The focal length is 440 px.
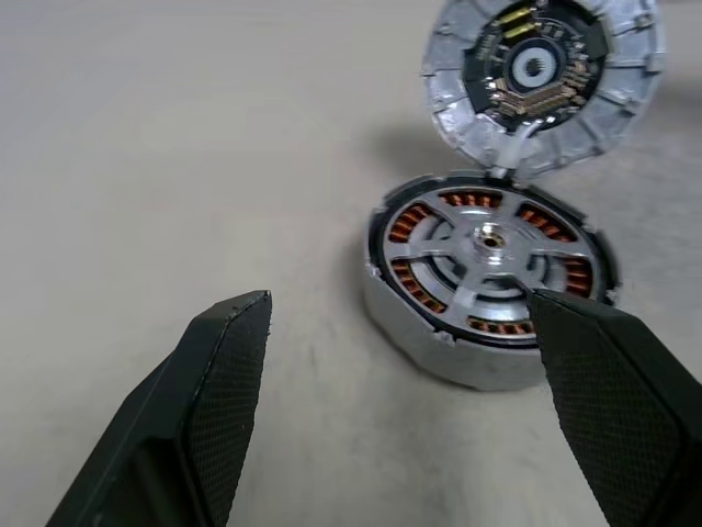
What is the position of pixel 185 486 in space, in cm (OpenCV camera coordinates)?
(-2.3, 3.1, 6.0)

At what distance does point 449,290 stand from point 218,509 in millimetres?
111

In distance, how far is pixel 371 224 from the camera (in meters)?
0.180

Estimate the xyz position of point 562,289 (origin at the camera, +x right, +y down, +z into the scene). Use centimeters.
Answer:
(7.9, 0.9, 16.2)

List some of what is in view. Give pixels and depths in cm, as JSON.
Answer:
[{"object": "spoked rotor", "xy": [485, 237], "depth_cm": 17.6}]

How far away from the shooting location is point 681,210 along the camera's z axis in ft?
0.764

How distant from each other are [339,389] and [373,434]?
0.80 inches

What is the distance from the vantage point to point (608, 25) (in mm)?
169

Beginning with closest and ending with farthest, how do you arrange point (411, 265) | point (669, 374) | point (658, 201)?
1. point (669, 374)
2. point (411, 265)
3. point (658, 201)

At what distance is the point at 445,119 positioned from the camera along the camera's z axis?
0.201 meters

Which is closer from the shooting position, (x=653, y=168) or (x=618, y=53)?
(x=618, y=53)

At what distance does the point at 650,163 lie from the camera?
0.856 feet

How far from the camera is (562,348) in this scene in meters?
0.088

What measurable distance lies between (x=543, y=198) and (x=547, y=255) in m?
0.032

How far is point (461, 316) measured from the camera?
149 millimetres

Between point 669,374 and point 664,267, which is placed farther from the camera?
point 664,267

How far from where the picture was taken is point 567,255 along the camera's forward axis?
0.564ft

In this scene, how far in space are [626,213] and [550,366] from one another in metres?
0.177
